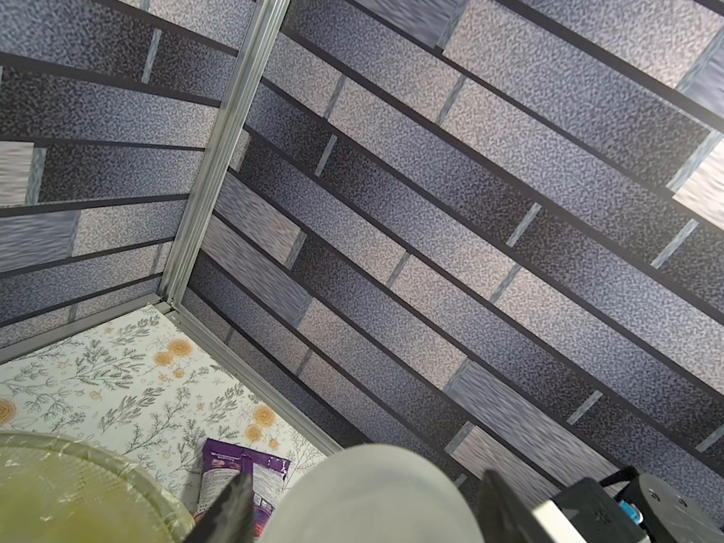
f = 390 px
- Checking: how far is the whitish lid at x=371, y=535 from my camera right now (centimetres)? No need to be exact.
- It's about 8 cm away.
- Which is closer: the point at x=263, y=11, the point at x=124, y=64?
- The point at x=124, y=64 is closer.
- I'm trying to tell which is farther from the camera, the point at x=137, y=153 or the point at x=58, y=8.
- The point at x=137, y=153 is further away.
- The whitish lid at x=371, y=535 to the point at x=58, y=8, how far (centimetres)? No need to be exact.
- I get 55 cm.
